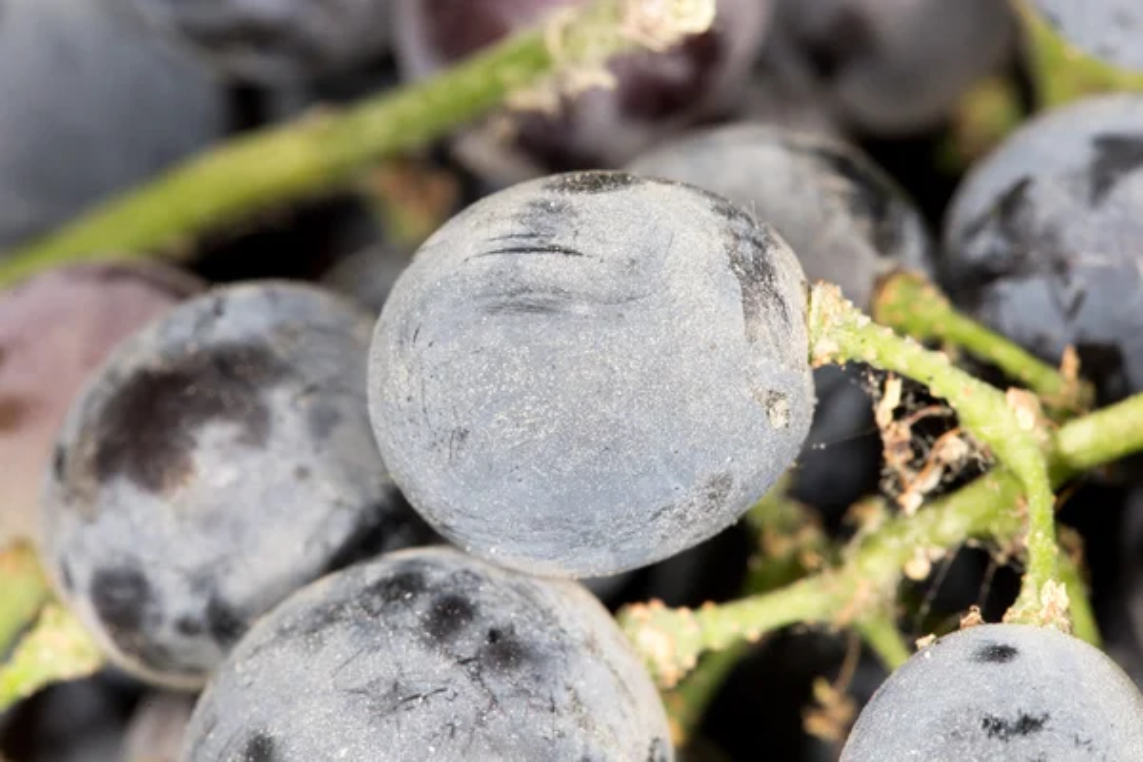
**At what distance from the camera does the grape at (591,374) appear?
1: 0.9 centimetres
2: 1.8 centimetres
3: 3.6 centimetres
4: 7.3 centimetres**
4: 7.3 centimetres

**For this image, determine the depth of point (576,355).
1: 3.5 centimetres
2: 7.4 centimetres**
2: 7.4 centimetres

**how far away is point (997,581) from the camera in this shot
1: 4.8 centimetres
2: 9.1 centimetres**
2: 9.1 centimetres

